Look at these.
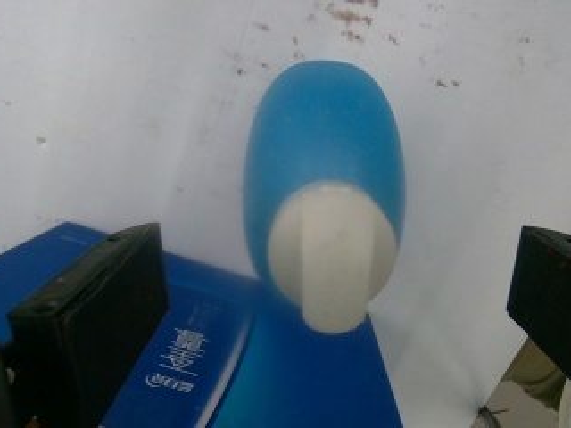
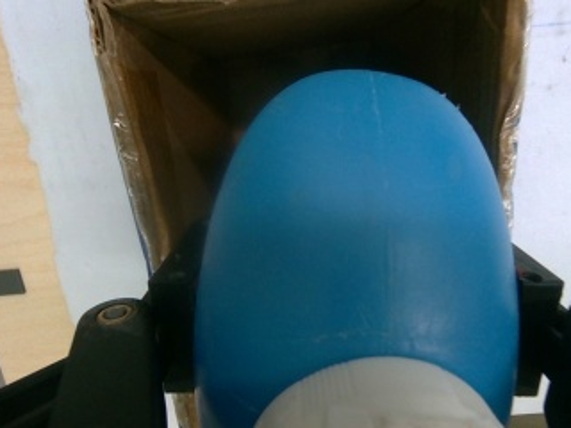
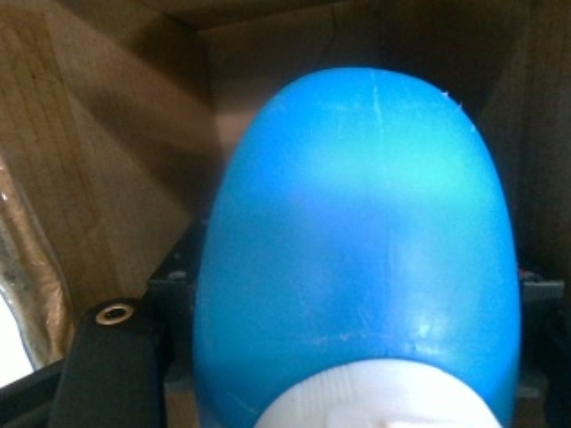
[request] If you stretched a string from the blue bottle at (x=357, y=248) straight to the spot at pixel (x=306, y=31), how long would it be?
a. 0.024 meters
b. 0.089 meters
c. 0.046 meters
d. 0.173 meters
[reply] d.
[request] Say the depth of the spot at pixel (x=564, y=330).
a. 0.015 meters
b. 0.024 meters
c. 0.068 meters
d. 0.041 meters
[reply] c.
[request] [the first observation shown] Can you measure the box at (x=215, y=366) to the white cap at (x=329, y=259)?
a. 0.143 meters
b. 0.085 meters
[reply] a.
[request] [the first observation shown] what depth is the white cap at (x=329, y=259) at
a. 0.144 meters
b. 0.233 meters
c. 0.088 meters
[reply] c.
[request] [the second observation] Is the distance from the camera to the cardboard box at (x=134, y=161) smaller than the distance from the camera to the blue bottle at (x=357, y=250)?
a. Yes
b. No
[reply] b.
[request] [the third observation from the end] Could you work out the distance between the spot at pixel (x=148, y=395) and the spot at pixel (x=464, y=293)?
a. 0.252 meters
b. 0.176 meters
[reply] a.
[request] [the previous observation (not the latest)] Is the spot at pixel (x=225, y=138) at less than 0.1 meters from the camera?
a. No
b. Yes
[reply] a.
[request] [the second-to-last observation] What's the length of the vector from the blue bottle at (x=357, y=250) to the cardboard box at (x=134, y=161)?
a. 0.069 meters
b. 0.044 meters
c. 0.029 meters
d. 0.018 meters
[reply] a.
